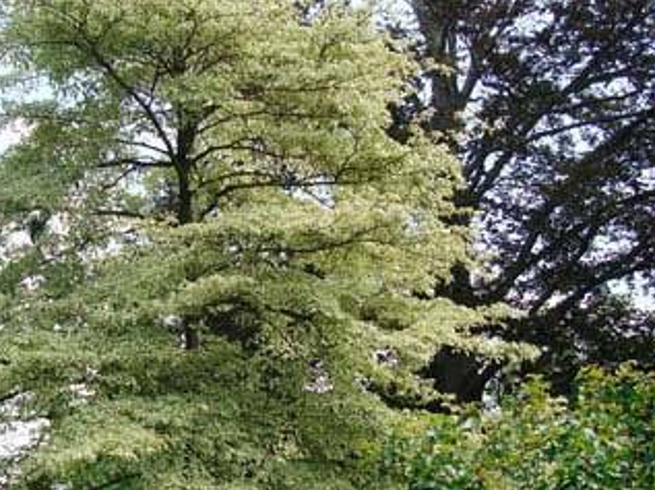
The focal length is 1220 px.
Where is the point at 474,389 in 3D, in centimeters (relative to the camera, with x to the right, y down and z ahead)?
(253, 250, 2120)

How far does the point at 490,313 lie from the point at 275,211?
10.4 feet

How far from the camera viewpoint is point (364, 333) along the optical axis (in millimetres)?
12309

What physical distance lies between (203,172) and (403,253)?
2846 mm

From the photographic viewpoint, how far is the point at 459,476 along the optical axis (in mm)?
6698

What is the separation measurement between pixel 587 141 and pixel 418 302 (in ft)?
31.0

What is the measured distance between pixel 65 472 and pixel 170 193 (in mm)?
6138

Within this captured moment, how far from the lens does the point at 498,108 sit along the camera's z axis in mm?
20907

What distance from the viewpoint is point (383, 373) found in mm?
12854

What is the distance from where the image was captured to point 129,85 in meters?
13.4

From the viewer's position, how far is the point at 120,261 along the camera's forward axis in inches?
503

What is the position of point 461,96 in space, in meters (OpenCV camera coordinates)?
(2.35, -2.61, 21.78)

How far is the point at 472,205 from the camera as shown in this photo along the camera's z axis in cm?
2112

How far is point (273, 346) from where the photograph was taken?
41.9 ft

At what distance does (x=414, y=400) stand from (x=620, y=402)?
23.7ft

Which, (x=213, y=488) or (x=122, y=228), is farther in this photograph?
(x=122, y=228)

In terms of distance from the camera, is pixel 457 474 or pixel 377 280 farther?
pixel 377 280

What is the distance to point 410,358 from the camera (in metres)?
13.7

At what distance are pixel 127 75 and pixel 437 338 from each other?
4.43 metres

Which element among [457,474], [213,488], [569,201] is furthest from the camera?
[569,201]

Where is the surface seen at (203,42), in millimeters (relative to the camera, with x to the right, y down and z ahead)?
(-1313, -2140, 12923)

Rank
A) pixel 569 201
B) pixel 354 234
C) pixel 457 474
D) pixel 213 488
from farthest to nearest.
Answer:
1. pixel 569 201
2. pixel 354 234
3. pixel 213 488
4. pixel 457 474

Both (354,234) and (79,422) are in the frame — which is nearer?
(79,422)
